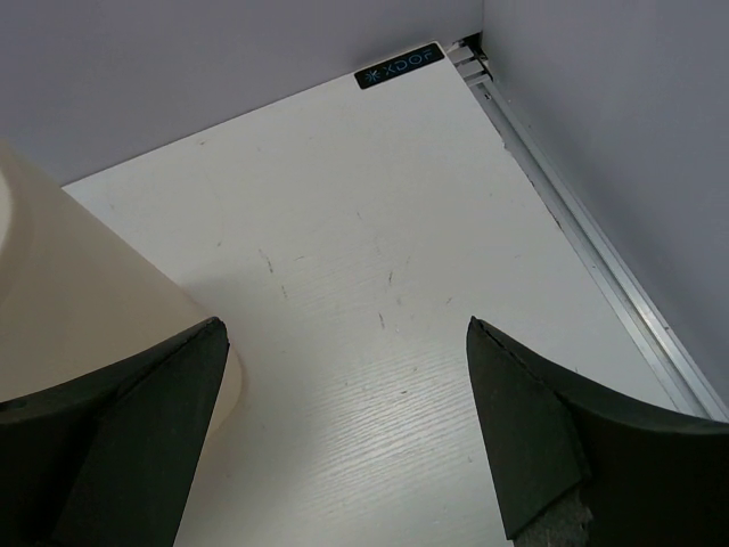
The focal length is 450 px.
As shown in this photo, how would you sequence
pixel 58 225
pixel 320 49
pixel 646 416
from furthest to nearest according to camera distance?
pixel 320 49
pixel 58 225
pixel 646 416

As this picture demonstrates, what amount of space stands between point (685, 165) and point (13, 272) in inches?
16.01

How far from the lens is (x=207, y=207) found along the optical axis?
19.97 inches

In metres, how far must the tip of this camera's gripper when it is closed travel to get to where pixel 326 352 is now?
0.264

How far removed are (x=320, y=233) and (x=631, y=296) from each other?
29.8cm

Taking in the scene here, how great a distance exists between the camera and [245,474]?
0.375 meters

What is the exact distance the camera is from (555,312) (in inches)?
15.08

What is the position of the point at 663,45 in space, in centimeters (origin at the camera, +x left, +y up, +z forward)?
(-20.3, 16.0, 30.0)

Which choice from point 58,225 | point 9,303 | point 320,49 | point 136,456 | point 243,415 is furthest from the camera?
point 320,49

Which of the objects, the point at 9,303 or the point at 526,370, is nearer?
the point at 526,370

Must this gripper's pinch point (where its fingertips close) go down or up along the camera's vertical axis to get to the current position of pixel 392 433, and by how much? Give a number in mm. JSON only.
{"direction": "down", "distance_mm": 109}

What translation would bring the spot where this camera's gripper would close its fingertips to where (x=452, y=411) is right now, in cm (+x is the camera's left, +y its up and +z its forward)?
(-7.8, -9.1, 21.5)

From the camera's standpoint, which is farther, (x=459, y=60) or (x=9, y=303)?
(x=459, y=60)

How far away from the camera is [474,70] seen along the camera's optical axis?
54.6 cm

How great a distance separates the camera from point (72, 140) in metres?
0.519

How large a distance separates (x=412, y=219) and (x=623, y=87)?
208mm

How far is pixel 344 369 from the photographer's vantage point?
0.397m

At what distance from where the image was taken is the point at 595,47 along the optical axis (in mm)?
366

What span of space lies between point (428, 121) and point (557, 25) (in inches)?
6.00

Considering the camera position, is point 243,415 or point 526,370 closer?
point 526,370

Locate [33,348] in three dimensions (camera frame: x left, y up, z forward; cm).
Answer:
(15.2, -3.1, 20.3)

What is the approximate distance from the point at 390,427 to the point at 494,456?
26.1cm

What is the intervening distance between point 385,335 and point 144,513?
12.38 inches

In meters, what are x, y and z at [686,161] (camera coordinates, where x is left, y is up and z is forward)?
(-0.230, 0.085, 0.315)

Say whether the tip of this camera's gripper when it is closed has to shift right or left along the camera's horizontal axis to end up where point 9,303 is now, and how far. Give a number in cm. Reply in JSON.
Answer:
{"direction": "left", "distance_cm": 14.1}

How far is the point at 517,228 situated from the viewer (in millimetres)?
423

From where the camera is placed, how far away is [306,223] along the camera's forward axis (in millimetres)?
472
